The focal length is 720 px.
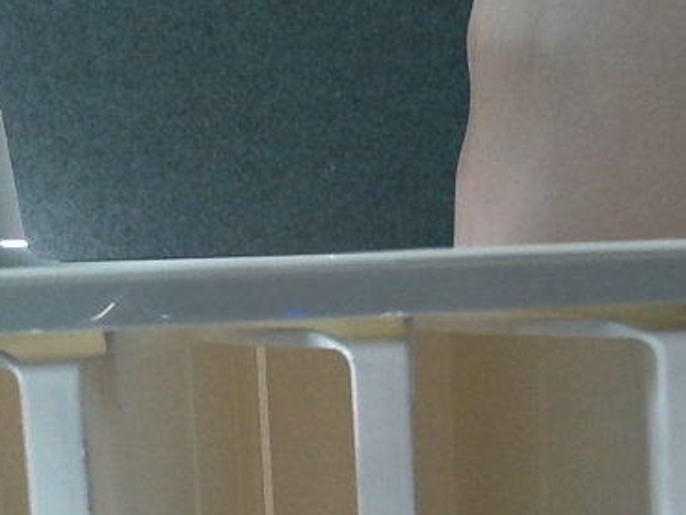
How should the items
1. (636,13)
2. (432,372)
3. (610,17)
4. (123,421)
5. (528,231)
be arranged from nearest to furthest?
(123,421), (636,13), (610,17), (432,372), (528,231)

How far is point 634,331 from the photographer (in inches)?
5.92

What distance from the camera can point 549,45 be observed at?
33.4 centimetres

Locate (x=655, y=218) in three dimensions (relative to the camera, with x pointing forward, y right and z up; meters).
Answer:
(0.224, 0.099, 0.012)

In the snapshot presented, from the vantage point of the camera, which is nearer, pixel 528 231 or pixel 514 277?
pixel 514 277

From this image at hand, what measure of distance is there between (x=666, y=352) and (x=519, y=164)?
24.7 cm

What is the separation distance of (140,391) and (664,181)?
0.164 meters

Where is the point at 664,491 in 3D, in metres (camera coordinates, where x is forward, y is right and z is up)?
(0.152, 0.071, -0.052)

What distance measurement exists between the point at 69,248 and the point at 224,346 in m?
2.666

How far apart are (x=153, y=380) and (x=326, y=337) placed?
69 mm

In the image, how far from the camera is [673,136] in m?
0.212

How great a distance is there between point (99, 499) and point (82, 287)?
0.046 metres

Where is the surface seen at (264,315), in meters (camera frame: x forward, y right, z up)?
(0.137, -0.015, -0.011)

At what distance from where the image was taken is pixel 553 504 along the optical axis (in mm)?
271

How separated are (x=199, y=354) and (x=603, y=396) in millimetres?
151

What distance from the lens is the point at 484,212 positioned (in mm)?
476

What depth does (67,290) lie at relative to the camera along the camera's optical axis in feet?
0.452

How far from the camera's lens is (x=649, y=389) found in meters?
0.155

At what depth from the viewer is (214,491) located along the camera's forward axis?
0.909ft

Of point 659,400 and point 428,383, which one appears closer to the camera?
point 659,400

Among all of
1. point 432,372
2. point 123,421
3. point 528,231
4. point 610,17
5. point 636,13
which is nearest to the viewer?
point 123,421

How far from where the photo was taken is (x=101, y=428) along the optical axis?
153 millimetres
